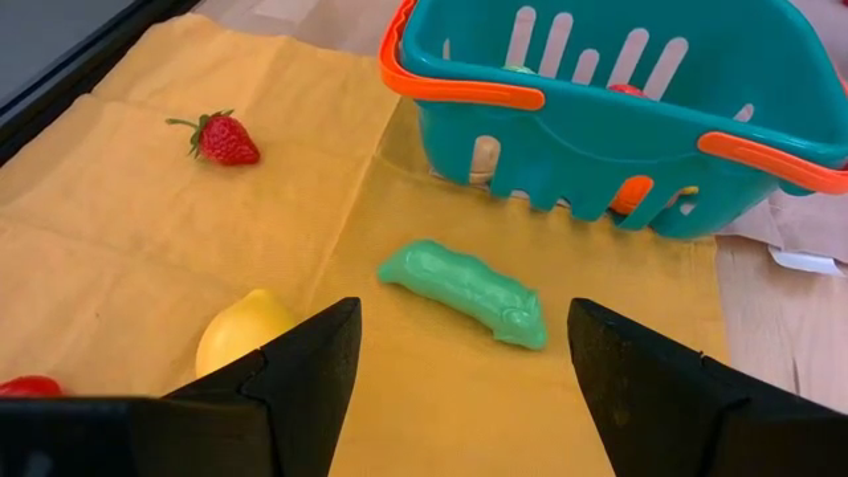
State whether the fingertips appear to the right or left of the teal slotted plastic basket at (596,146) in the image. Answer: left
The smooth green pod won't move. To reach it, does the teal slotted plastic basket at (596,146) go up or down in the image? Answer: down
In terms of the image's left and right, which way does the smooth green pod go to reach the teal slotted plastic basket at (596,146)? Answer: right
